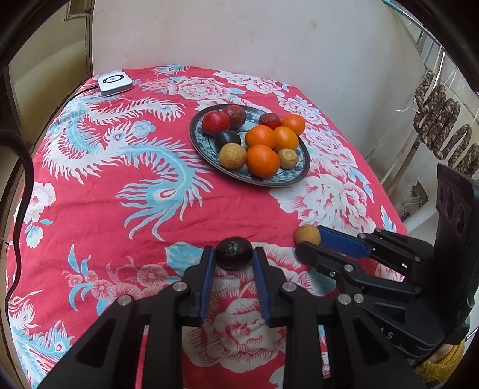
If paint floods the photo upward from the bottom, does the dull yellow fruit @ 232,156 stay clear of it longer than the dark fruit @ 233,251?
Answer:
Yes.
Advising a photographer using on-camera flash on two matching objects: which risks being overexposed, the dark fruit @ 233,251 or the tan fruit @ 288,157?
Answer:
The dark fruit.
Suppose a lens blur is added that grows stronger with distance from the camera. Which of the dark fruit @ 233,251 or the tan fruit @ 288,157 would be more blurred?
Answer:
The tan fruit.
